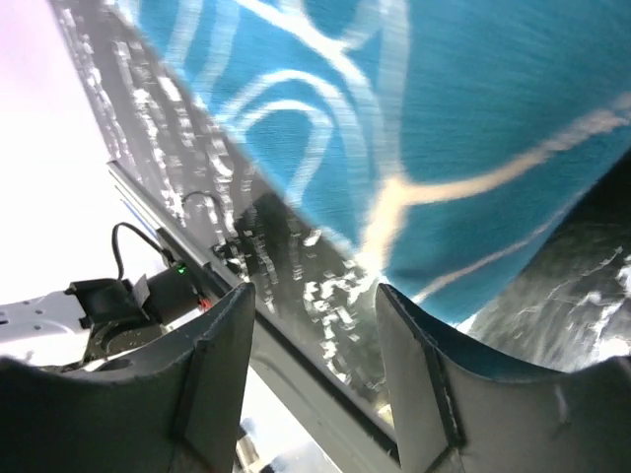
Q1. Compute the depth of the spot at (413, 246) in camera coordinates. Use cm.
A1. Looks like 13.5 cm.

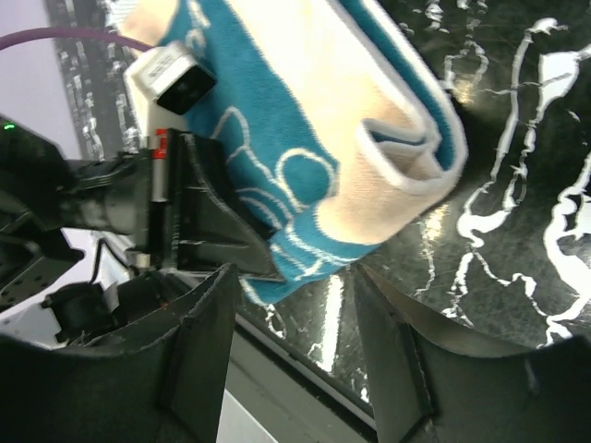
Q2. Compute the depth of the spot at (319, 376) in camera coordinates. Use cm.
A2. Looks like 33.2 cm.

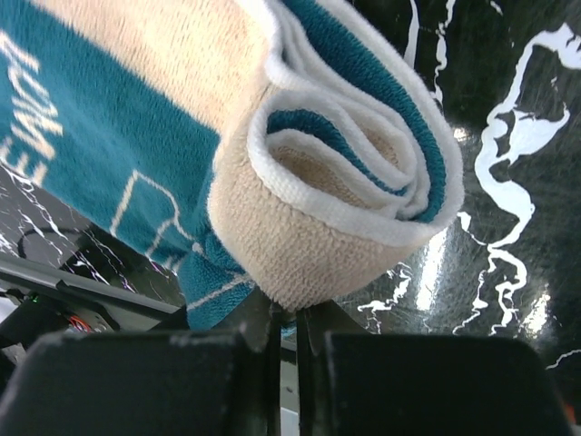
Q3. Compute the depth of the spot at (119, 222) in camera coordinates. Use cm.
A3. Looks like 18.4 cm.

